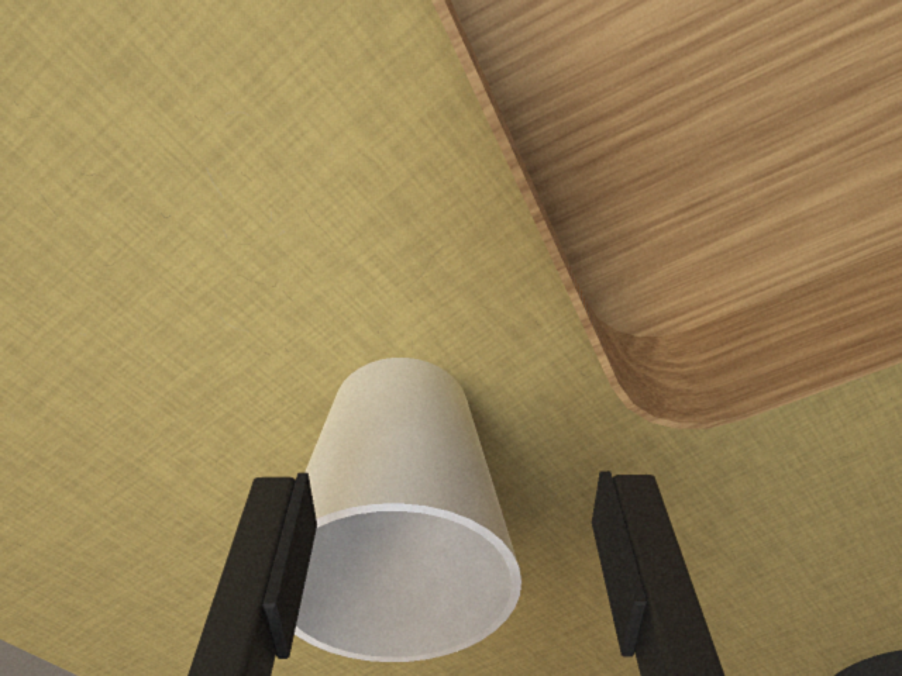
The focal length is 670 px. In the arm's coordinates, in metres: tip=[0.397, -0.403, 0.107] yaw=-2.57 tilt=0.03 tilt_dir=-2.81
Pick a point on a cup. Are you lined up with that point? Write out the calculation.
Cup: pixel (403, 558)
Going straight down, the gripper lands at: (442, 263)
Error right in the image: about -0.016 m
Error up in the image: about -0.099 m
Image right, in the arm's axes = (cos(yaw), sin(yaw)) = (cos(-2.57), sin(-2.57)) = (-0.841, -0.541)
Image up, in the arm's axes = (-sin(yaw), cos(yaw)) = (0.541, -0.841)
Move = error right * image right + error up * image up = -0.016 * (-0.841, -0.541) + (-0.099) * (0.541, -0.841) = (-0.040, 0.092) m
Goal = tip + move = (0.397, -0.403) + (-0.040, 0.092) = (0.357, -0.311) m
Distance to move = sqrt((-0.040)^2 + 0.092^2) = 0.100 m
Lined up (within 0.02 m)? 0.100 >= 0.02, so no
